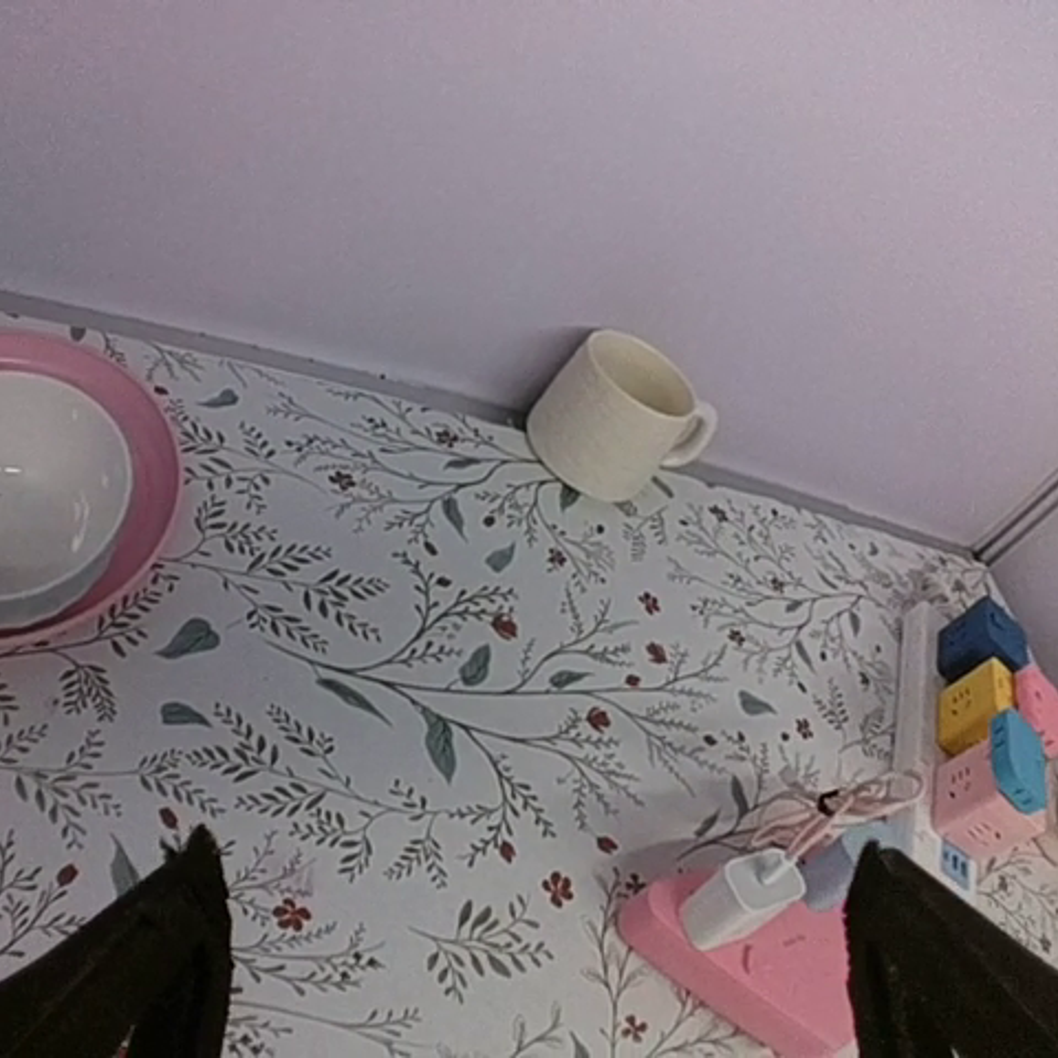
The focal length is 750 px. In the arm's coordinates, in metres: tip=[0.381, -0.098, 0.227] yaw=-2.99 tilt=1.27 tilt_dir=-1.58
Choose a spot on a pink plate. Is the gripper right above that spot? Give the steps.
Pink plate: pixel (146, 428)
Where the gripper would land: (267, 1017)
Offset right in the picture ≈ -0.127 m
Offset up in the picture ≈ 0.254 m
Picture right, in the arm's axes = (cos(yaw), sin(yaw)) = (cos(-2.99), sin(-2.99)) = (-0.989, -0.151)
Picture up, in the arm's axes = (-sin(yaw), cos(yaw)) = (0.151, -0.989)
Move = offset right × picture right + offset up × picture up = -0.127 × (-0.989, -0.151) + 0.254 × (0.151, -0.989) = (0.164, -0.232) m
New position = tip + move = (0.381, -0.098) + (0.164, -0.232) = (0.545, -0.330) m
Length of the move = √(0.164² + (-0.232)²) = 0.284 m
Lined up (within 0.02 m)? 0.284 ≥ 0.02, so no
